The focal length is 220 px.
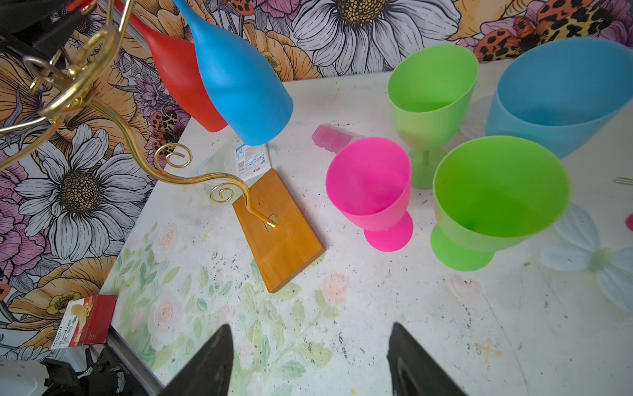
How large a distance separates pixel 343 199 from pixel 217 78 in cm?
17.5

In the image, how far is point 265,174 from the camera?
48.3 centimetres

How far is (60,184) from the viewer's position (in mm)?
548

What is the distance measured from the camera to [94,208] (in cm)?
60.7

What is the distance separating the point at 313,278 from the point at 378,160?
0.722 feet

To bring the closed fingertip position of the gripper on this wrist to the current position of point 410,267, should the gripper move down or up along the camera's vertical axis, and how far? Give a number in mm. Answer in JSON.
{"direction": "down", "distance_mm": 32}

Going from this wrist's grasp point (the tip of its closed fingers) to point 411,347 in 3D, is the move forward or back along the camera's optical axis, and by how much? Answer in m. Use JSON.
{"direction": "back", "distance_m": 0.018}

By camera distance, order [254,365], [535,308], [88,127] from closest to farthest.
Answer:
[535,308]
[254,365]
[88,127]

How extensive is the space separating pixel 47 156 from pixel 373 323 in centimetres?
79.1

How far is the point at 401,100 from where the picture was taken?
0.869 ft

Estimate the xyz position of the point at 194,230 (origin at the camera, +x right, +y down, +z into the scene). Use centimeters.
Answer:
(-28.5, 5.5, 54.5)

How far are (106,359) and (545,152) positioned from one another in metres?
0.81

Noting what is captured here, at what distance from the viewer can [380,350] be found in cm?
30.5

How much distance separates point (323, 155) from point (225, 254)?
0.29 m

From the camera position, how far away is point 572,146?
0.18 metres

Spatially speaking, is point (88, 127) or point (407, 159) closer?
point (407, 159)

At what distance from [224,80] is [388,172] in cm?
20.0

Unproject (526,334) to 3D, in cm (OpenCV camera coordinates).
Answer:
(24.6, 13.6, 25.3)

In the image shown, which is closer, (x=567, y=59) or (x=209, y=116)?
(x=567, y=59)

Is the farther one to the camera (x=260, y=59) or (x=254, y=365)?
(x=254, y=365)

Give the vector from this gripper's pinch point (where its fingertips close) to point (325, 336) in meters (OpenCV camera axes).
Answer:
(0.023, 0.134, 0.245)

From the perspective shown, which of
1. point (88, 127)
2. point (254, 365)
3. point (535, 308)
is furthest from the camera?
point (88, 127)

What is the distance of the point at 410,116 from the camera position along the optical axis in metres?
0.23

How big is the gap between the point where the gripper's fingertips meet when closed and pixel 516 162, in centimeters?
21.7

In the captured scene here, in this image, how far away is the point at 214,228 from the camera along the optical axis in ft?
1.70

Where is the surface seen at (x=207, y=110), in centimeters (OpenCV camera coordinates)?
(-14.1, -12.3, 30.4)

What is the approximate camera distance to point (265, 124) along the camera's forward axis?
0.850ft
